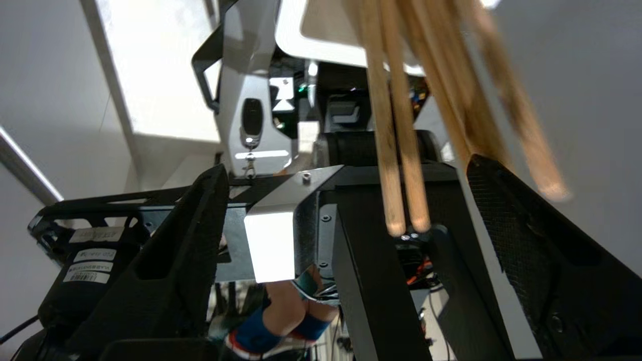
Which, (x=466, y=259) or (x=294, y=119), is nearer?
(x=466, y=259)

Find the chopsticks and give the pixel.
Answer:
[386,152]

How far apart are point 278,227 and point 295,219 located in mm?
21

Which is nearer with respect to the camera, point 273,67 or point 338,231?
point 338,231

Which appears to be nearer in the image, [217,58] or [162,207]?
[162,207]

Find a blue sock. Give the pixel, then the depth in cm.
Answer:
(255, 332), 109.4 cm

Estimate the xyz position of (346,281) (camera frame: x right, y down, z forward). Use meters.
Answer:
(0.027, 0.098, 0.331)

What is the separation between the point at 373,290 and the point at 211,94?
0.498 meters

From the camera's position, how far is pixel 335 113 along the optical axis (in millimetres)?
591

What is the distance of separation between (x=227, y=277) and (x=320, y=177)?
173 millimetres

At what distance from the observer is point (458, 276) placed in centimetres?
30.5

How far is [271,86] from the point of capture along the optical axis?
596mm

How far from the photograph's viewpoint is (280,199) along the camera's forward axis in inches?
13.51

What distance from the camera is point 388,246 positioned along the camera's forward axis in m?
0.314

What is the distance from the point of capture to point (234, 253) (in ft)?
1.235

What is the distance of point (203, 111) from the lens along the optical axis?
0.936 m

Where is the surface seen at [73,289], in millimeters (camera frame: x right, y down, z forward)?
(-224, 95, 293)

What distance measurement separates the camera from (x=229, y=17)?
460 millimetres
